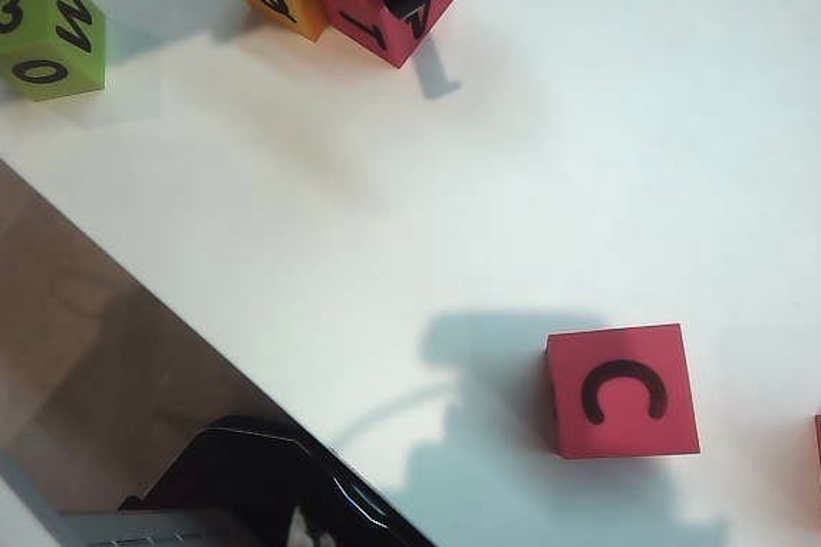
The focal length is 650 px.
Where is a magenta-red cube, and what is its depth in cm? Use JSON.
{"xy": [620, 381], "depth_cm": 26.1}
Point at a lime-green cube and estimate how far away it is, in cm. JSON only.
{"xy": [40, 29], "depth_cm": 35.8}
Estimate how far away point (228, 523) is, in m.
0.922
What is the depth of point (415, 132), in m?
0.354
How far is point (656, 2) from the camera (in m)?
0.338
